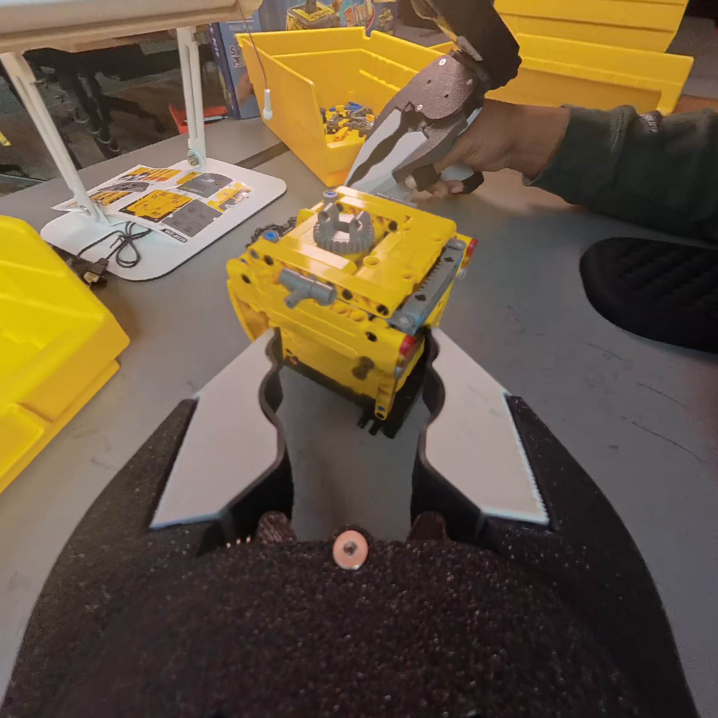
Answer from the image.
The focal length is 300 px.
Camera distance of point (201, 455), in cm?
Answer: 7.3
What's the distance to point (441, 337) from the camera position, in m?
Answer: 0.123
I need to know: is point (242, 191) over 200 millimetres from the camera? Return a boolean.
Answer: true
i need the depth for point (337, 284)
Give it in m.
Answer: 0.122
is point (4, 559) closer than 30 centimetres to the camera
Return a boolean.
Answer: true
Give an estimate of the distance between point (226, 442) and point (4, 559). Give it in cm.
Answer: 17.6
